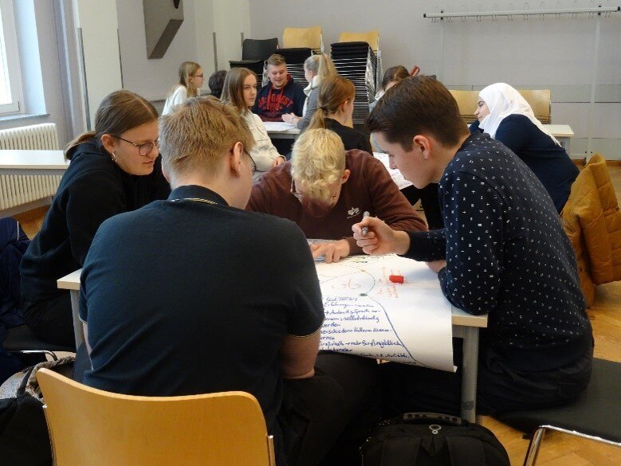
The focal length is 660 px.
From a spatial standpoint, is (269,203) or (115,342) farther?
(269,203)

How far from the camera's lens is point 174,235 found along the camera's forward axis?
112 centimetres

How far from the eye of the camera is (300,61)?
23.9 ft

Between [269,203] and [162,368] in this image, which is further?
[269,203]

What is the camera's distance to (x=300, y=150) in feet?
7.23

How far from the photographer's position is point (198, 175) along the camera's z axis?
125 cm

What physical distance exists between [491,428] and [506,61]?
637 centimetres

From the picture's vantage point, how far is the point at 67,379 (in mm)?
1058

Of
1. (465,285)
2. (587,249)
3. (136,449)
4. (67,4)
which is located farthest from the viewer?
(67,4)

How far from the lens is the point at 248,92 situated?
14.5 ft

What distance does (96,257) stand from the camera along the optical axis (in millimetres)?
1193

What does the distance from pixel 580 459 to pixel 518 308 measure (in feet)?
3.15

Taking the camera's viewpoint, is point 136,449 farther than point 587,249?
No

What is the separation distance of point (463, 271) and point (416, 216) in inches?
31.5

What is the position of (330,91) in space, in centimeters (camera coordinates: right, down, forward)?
(10, -73, 338)

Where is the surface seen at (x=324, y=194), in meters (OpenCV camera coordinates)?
(0.04, -0.12, 2.15)

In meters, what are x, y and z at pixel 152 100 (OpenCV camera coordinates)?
(-1.58, -1.32, 6.61)

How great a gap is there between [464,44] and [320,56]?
308cm

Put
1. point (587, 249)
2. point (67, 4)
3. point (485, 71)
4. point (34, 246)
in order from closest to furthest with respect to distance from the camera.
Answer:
1. point (34, 246)
2. point (587, 249)
3. point (67, 4)
4. point (485, 71)

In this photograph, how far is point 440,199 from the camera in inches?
61.8

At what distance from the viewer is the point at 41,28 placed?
5.49 m

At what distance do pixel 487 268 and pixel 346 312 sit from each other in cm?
36

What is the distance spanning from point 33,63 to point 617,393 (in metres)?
5.29
